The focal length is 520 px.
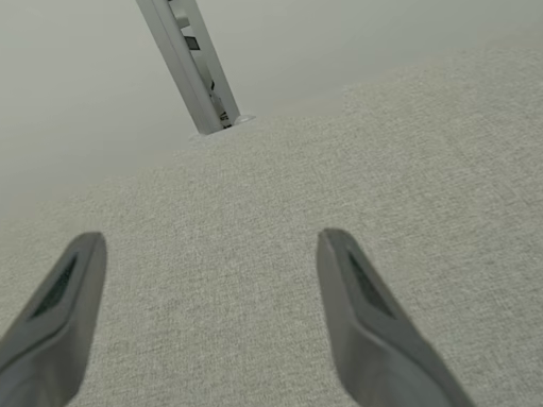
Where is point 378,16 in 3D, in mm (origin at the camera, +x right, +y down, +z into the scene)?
(132, -236, 678)

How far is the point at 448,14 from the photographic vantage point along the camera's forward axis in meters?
0.684

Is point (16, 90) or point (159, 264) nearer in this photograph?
point (159, 264)

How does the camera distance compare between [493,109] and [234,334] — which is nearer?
[234,334]

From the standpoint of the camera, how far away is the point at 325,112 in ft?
1.346

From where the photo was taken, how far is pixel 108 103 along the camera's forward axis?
69.5cm

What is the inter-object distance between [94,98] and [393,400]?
27.05 inches

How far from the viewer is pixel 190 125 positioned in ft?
2.398

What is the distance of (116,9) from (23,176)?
28.4 centimetres

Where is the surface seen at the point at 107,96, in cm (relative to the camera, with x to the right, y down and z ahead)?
(-22.2, -14.7, 69.0)

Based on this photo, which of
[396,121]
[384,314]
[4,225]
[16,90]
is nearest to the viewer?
[384,314]

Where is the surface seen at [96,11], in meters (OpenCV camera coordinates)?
(-0.219, -0.241, 0.631)

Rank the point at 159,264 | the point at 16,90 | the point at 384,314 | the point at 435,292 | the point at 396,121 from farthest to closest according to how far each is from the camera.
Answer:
the point at 16,90 → the point at 396,121 → the point at 159,264 → the point at 435,292 → the point at 384,314

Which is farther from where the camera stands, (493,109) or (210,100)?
(210,100)

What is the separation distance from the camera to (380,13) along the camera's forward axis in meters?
0.675

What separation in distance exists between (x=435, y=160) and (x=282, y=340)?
0.138 metres

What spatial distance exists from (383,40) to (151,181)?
0.427 metres

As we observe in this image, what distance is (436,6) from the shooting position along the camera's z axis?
2.219ft

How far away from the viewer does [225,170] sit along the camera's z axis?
14.63 inches

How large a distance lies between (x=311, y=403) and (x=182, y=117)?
57.2cm

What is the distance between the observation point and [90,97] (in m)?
0.686

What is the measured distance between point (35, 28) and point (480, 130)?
552 millimetres

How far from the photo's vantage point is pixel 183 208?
34.2 centimetres
